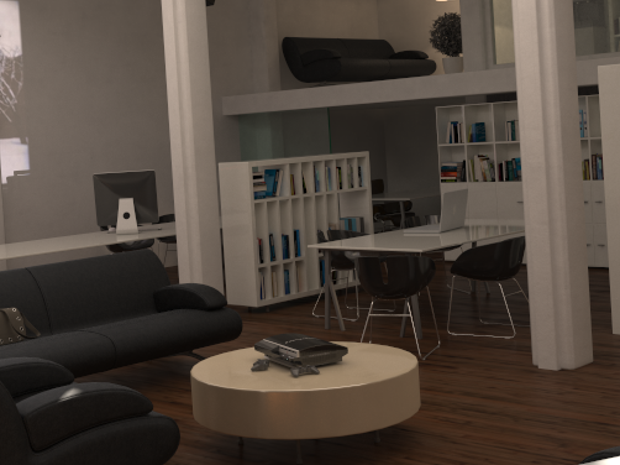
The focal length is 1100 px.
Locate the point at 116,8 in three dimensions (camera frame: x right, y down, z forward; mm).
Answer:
(-3300, -3829, 18347)

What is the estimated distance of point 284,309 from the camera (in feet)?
45.9

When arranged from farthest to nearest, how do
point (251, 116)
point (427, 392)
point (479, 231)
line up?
1. point (251, 116)
2. point (479, 231)
3. point (427, 392)

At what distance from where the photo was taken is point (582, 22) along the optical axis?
16.5 meters

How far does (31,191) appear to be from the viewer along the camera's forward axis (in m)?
17.2

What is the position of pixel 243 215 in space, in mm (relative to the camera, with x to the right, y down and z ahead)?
(-822, -209, 13583)

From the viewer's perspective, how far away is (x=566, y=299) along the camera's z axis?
32.3 ft

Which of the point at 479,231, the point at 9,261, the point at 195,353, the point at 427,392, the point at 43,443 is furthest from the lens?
the point at 9,261

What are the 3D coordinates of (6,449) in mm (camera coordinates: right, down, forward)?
(-1670, 1193, 6019)

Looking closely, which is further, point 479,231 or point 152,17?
point 152,17

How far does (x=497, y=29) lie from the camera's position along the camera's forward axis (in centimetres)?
1746

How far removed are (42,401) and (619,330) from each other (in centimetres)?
692

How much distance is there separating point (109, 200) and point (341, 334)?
4825 mm

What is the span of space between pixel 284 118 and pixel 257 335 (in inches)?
321

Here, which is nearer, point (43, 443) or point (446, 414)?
point (43, 443)

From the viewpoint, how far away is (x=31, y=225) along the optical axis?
1719 centimetres

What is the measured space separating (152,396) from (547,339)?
352cm

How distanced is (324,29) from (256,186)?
9488mm

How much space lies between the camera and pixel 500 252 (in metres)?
11.4

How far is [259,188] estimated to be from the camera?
13.7 meters

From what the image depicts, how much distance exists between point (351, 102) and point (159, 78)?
3.50 meters

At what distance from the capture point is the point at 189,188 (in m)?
13.0
